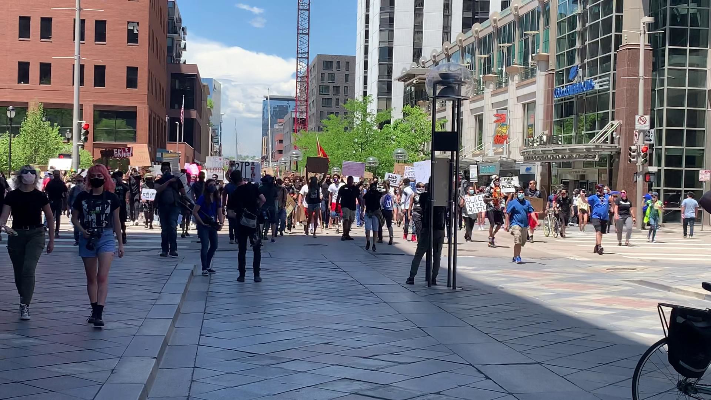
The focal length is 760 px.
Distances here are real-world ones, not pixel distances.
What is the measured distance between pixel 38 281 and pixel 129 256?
15.2ft

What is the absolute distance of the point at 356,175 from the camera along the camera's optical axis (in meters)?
34.7

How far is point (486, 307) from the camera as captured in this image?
424 inches

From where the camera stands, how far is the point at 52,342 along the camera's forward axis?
7.29 m

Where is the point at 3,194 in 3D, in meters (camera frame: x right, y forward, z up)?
(-5.59, 12.13, 0.09)

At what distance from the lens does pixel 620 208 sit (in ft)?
77.8

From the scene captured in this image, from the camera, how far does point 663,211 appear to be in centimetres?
3928

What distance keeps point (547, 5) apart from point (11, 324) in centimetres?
4610

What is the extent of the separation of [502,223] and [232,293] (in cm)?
1383

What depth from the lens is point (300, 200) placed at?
1071 inches

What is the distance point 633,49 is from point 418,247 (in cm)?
3023

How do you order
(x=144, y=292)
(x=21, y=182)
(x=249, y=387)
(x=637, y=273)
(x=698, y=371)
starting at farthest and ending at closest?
(x=637, y=273)
(x=144, y=292)
(x=21, y=182)
(x=249, y=387)
(x=698, y=371)

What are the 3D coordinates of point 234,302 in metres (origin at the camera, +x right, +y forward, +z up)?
(-1.71, 10.79, -1.44)

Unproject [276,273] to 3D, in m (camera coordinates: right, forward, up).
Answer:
(-1.47, 14.24, -1.38)

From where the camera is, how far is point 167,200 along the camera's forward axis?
53.0 feet

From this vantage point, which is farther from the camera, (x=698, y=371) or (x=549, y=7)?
(x=549, y=7)

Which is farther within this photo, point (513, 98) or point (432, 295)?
point (513, 98)

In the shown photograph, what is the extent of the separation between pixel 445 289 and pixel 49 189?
34.4 feet

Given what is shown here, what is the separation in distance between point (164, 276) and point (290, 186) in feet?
52.4

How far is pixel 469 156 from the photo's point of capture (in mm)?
60875

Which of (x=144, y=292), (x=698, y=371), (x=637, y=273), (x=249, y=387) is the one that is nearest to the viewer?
(x=698, y=371)

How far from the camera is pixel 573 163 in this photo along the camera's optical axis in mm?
44438

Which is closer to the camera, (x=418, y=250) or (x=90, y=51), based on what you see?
(x=418, y=250)
